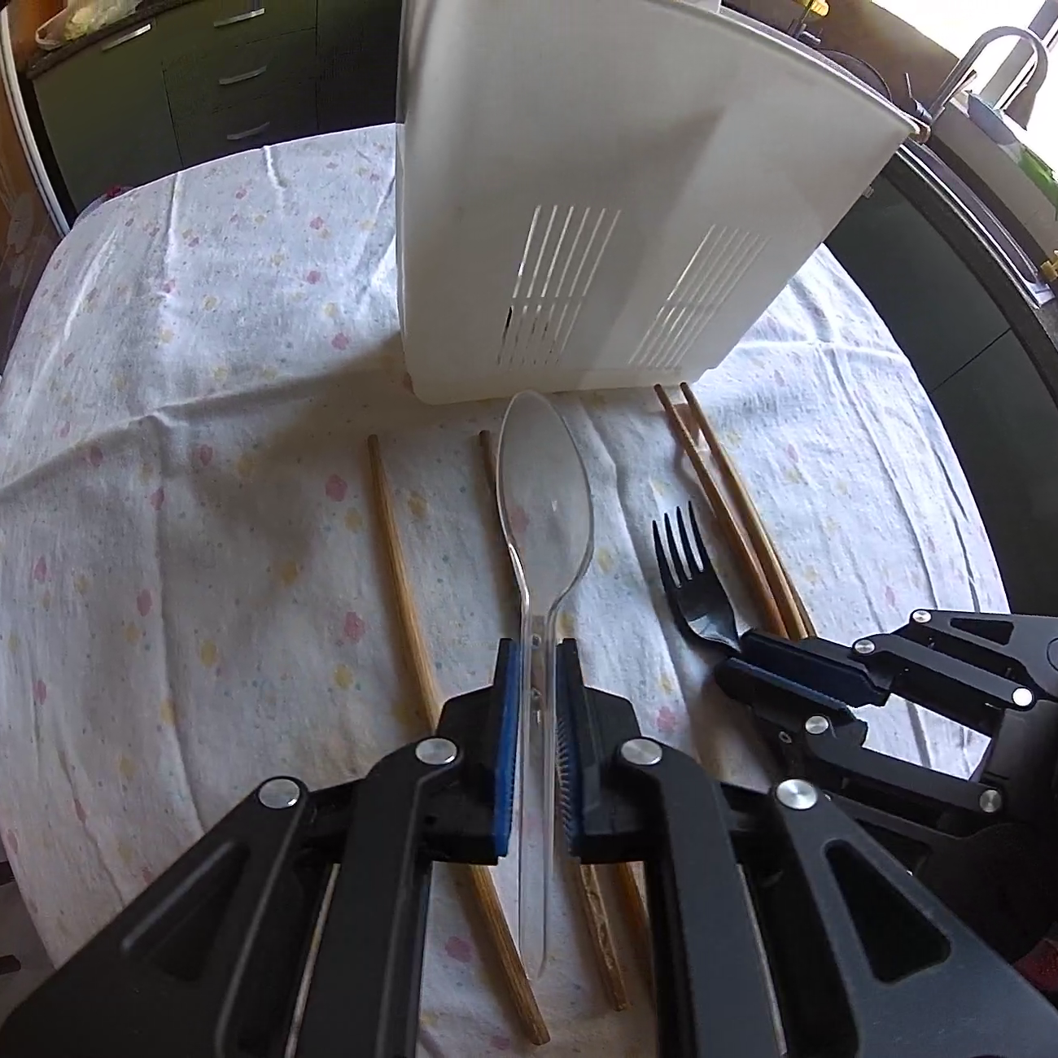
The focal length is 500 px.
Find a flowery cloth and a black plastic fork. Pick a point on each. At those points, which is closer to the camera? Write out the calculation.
Flowery cloth: at (183, 626), depth ≈ 14.1 cm
Black plastic fork: at (694, 592), depth ≈ 18.2 cm
Comparison: 14.1 < 18.2
Answer: flowery cloth
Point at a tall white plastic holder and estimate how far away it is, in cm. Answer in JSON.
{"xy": [618, 177], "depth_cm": 9.8}
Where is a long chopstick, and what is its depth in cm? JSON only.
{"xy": [482, 883], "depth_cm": 13.3}
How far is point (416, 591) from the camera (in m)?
0.16
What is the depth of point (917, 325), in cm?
45.2
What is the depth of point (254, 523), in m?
0.16
